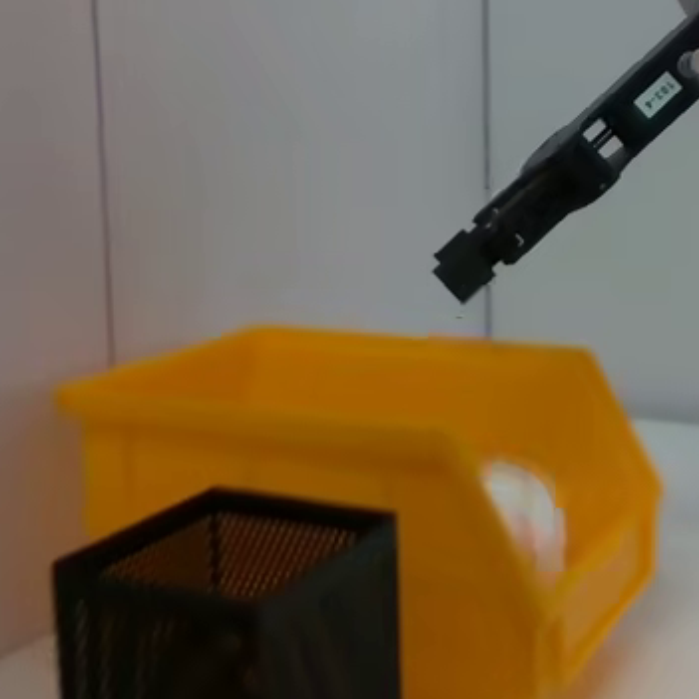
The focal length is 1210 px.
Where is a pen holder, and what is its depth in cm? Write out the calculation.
Position in the image: (226, 598)
Opposite edges: (54, 594), (397, 594)
Apparent size = 397 - 54 = 343 px
True size ≈ 9.6 cm
Distance from the camera = focal length × true size / apparent size = 1210 × 9.6 / 343 = 33.9 cm
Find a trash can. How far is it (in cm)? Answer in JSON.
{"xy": [353, 421], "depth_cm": 44.3}
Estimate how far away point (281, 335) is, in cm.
60.2
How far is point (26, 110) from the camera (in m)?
0.522
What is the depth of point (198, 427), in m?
0.470
